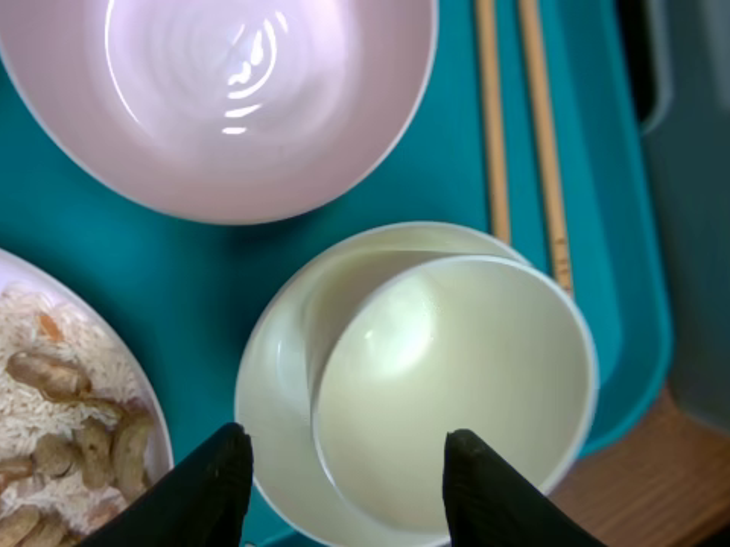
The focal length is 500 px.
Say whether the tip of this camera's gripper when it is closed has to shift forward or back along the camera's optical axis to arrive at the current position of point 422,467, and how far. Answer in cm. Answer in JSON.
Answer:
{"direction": "forward", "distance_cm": 4.9}

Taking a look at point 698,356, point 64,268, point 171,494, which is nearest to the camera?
point 171,494

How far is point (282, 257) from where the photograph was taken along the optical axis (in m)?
0.20

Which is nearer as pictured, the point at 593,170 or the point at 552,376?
the point at 552,376

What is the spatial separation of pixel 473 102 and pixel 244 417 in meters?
0.15

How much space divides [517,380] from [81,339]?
15.0cm

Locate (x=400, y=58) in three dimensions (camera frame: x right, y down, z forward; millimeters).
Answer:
(11, -69, 158)

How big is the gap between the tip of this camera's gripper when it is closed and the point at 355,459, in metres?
0.04

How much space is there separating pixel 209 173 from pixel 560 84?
0.15m

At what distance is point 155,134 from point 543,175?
0.516 ft

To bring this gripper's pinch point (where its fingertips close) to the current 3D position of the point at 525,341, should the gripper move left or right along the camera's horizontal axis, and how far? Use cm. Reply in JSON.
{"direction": "right", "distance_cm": 5.1}

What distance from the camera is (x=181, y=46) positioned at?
0.563ft

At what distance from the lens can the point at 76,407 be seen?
0.17m

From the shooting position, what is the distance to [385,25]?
0.537ft

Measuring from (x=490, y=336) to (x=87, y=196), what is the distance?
14.9 cm

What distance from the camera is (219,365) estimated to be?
19.6 cm

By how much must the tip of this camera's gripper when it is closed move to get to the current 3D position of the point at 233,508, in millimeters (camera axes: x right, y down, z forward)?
(-19, 6, -11)

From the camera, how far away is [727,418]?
0.779 feet

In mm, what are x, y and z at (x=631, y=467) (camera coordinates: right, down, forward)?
(141, 102, 263)

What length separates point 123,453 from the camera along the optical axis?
0.588 feet

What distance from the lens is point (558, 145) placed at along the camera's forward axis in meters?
0.22

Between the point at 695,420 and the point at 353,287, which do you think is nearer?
the point at 353,287

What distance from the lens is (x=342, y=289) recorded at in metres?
0.14

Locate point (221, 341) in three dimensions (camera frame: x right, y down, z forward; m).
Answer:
(-0.057, 0.027, 0.195)

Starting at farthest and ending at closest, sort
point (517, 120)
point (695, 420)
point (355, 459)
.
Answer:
point (695, 420) → point (517, 120) → point (355, 459)

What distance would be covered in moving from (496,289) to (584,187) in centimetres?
11.2

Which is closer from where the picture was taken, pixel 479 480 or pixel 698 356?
pixel 479 480
